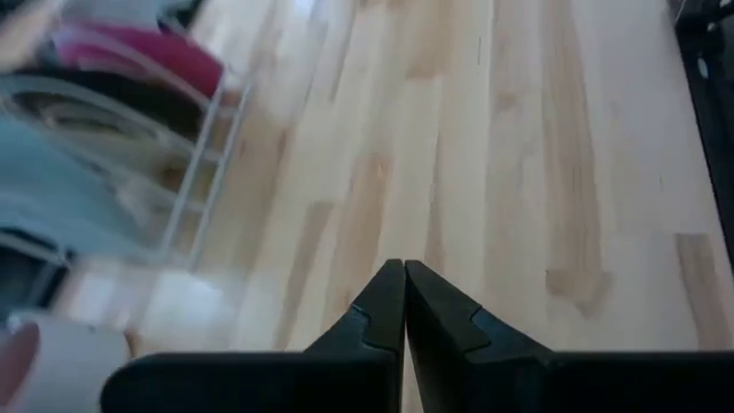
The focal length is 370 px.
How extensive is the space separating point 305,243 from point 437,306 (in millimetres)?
298

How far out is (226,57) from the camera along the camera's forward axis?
60.7 cm

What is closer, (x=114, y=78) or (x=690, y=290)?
(x=690, y=290)

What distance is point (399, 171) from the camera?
349 mm

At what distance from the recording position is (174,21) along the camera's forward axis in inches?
28.83

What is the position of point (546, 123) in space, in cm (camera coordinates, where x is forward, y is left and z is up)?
(30.3, -14.4, 7.1)

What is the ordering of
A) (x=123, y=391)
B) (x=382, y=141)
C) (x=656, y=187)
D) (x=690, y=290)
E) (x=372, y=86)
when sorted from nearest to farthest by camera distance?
(x=123, y=391) → (x=690, y=290) → (x=656, y=187) → (x=382, y=141) → (x=372, y=86)

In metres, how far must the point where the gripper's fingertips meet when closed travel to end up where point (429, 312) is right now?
0.034

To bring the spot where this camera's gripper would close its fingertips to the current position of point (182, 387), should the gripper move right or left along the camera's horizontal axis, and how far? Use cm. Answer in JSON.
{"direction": "left", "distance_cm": 2.8}

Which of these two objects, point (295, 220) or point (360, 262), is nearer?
point (360, 262)

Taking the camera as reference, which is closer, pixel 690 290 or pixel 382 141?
pixel 690 290

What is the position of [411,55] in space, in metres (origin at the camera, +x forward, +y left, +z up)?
(0.410, -0.045, 0.171)

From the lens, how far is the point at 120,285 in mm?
465

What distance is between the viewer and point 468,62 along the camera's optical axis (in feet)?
1.210

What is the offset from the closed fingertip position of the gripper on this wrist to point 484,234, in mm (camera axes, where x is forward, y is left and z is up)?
(176, -78, 0)

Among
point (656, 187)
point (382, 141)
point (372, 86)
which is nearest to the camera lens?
point (656, 187)

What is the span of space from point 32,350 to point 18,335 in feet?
0.072

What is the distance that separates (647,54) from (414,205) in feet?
0.715

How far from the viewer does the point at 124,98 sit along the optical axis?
40.3cm

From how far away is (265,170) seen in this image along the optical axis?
0.438 m

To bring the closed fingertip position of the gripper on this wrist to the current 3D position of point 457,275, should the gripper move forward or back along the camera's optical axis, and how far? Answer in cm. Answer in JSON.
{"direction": "forward", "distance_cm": 17.2}

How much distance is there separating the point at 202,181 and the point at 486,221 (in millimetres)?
367

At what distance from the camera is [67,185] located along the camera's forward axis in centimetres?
35.4

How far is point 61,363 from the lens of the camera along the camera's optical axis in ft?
1.107

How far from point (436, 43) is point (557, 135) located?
0.592 ft

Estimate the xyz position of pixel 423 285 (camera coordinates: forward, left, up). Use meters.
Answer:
(0.087, -0.012, -0.017)

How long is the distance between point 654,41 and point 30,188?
21.71 inches
